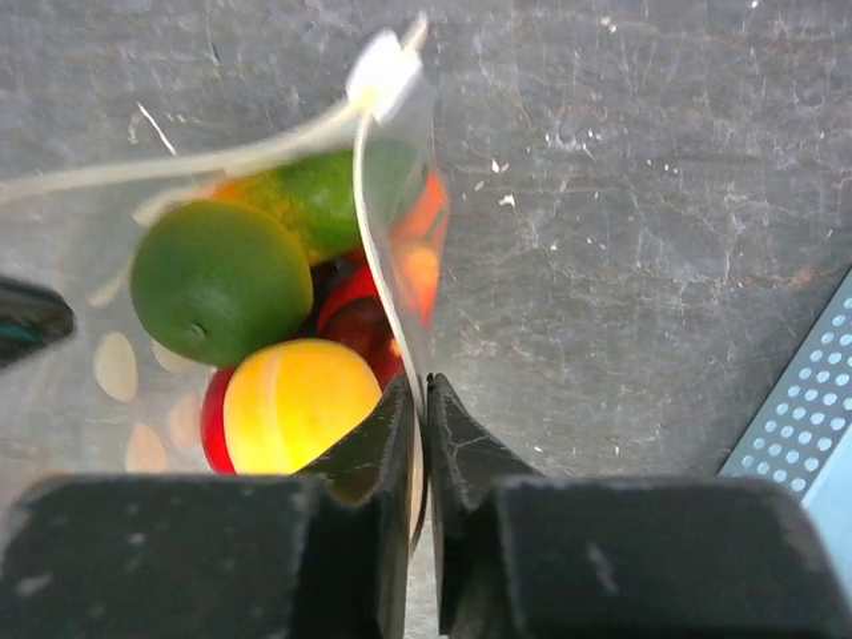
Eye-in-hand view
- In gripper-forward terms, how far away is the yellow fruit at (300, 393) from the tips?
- Around 0.6 in forward.
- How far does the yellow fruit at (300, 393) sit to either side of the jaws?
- From here, 1.7 in to the left.
